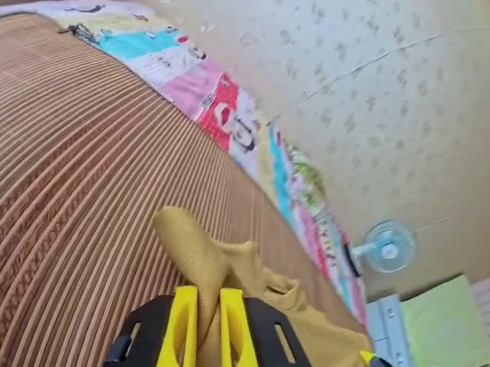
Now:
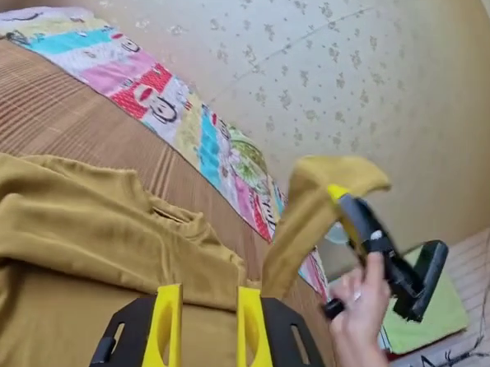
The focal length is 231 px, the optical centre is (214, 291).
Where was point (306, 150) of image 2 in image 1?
[364, 176]
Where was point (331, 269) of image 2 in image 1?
[371, 291]
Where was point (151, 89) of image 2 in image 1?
[228, 108]
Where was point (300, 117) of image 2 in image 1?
[362, 143]
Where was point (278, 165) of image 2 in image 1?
[336, 190]
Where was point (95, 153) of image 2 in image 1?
[200, 207]
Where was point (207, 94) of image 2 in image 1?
[273, 110]
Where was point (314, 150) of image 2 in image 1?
[371, 177]
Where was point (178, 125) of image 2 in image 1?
[256, 154]
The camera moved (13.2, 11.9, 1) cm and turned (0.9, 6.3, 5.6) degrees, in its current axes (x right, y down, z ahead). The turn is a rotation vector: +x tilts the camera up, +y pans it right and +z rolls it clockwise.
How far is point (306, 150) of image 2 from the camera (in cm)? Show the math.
Same point in image 1: (364, 176)
Lens distortion: too large to triangulate
Depth by eye ≈ 122.7 cm
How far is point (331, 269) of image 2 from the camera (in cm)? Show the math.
Same point in image 1: (371, 291)
Lens distortion: too large to triangulate
Depth by eye ≈ 222.4 cm
